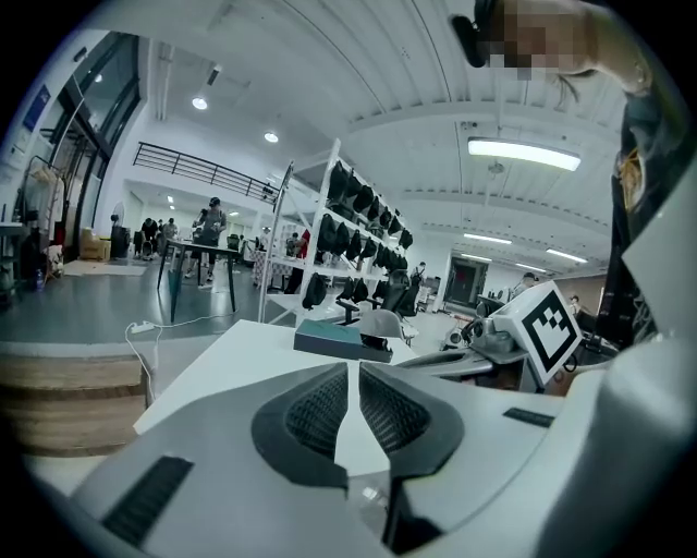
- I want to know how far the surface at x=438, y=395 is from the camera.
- That's 60 millimetres.
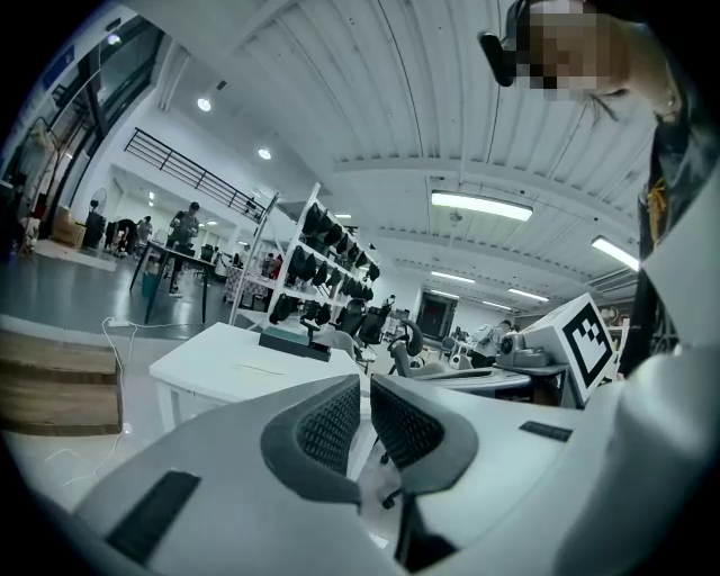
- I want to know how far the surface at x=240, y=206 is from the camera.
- That's 5128 millimetres.
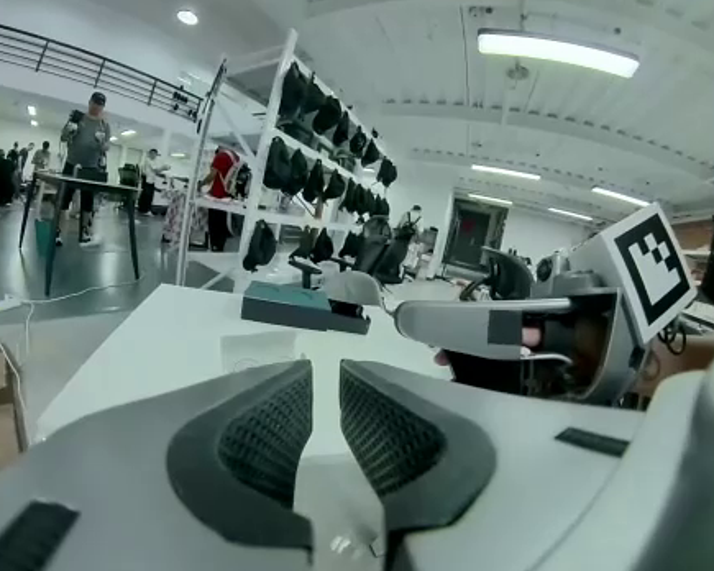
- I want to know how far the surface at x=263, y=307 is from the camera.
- That's 633 millimetres.
